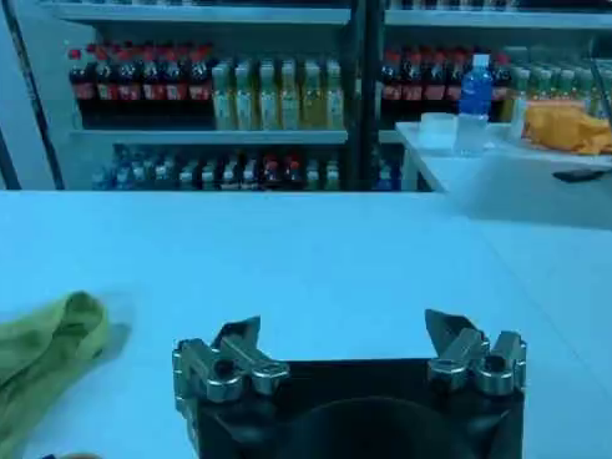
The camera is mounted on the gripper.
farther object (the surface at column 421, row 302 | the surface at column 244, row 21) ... The surface at column 244, row 21.
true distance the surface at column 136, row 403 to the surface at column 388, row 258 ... 0.321 meters.
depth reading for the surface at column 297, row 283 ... 0.475 meters.
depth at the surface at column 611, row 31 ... 1.320 meters.
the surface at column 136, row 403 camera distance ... 0.321 meters.
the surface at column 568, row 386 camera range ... 0.330 meters.
